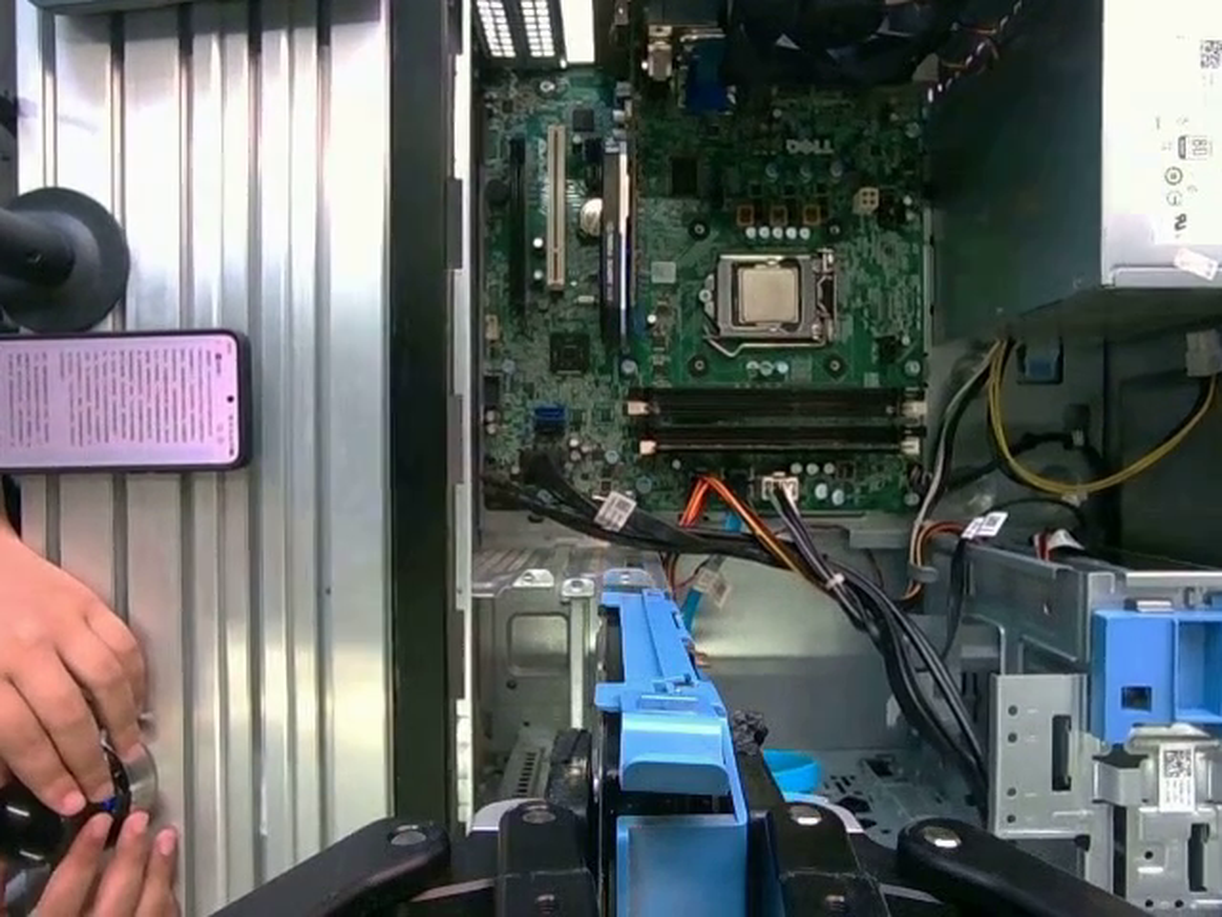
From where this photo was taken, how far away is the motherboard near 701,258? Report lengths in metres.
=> The motherboard near 701,258 sits about 0.415 m away.
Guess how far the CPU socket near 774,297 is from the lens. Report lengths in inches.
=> It's about 16.2 in away.
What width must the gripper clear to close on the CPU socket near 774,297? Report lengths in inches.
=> 2.5 in, roughly.
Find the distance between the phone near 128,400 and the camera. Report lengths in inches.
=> The phone near 128,400 sits about 16.6 in away.
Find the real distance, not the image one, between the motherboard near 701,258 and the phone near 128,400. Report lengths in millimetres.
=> roughly 331 mm
